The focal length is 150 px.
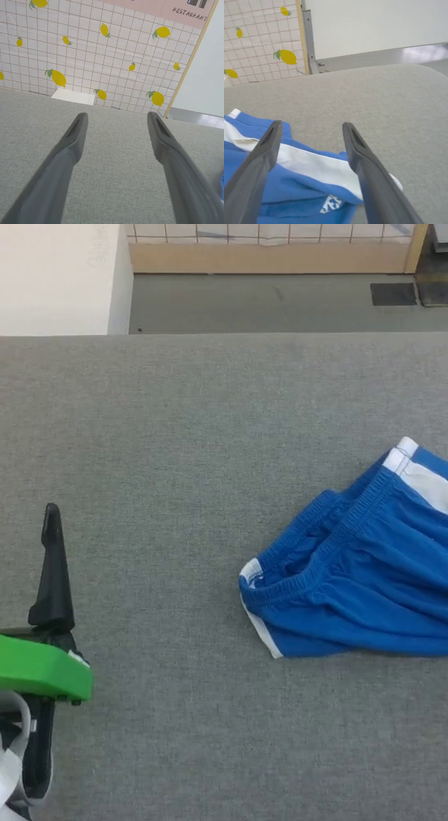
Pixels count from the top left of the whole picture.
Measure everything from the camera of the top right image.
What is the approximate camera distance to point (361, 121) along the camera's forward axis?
25.7cm

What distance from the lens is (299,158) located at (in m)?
0.17

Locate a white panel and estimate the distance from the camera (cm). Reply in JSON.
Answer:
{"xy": [388, 21], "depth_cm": 96.5}

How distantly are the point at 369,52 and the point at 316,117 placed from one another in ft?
3.11

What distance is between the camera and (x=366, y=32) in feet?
3.21

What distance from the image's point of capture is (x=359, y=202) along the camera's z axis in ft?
0.52

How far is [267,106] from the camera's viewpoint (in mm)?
278

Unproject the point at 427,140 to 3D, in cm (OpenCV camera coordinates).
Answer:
(12.6, 4.1, 23.8)

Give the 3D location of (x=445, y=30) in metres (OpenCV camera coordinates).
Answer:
(0.694, -0.521, 1.092)

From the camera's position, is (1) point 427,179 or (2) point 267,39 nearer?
(1) point 427,179

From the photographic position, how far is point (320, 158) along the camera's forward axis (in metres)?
0.17

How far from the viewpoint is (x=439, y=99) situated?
311mm

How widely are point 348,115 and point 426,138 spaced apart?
0.375 feet

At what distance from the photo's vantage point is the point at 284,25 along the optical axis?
682 mm

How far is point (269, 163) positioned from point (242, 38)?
0.81m

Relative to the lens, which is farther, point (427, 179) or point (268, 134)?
point (427, 179)

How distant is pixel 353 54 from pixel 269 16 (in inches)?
23.08

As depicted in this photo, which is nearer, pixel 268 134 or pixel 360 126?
pixel 268 134
